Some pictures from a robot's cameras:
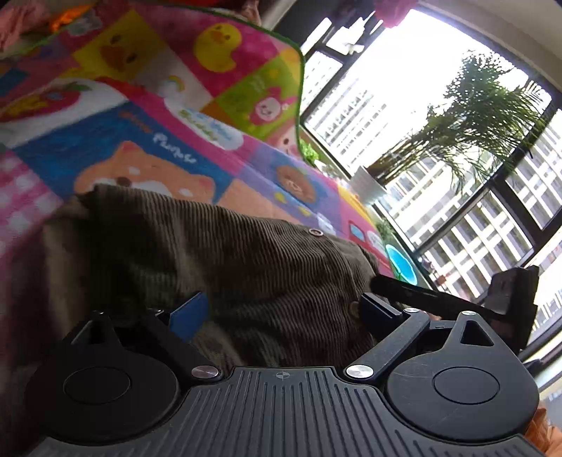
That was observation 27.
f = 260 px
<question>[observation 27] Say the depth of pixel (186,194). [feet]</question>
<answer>around 0.8 feet</answer>
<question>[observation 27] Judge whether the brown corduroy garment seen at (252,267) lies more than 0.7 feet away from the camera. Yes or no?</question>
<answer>no</answer>
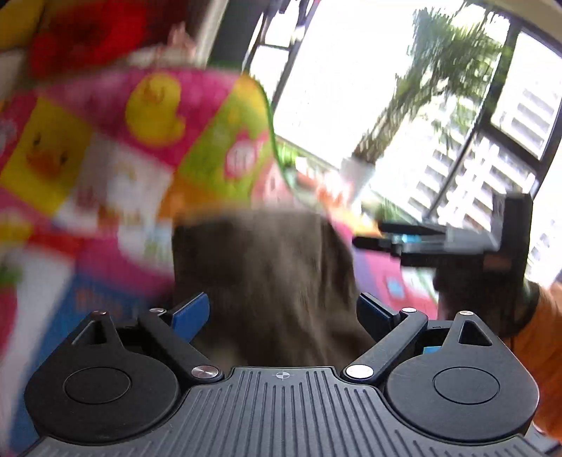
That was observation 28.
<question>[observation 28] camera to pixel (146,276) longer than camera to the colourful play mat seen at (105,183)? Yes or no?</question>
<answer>no</answer>
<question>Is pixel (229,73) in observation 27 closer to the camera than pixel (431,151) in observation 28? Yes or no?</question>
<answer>yes</answer>
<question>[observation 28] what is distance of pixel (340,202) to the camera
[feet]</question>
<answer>around 5.6 feet</answer>
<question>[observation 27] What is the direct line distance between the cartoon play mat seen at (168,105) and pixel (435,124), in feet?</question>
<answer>around 6.3 feet</answer>
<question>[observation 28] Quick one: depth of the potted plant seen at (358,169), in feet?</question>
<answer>around 5.7 feet</answer>
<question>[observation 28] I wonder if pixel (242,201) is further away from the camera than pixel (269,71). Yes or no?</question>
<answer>no</answer>
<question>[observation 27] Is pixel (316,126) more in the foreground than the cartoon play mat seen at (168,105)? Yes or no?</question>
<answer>no</answer>
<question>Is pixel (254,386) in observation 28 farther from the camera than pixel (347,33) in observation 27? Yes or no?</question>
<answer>no</answer>
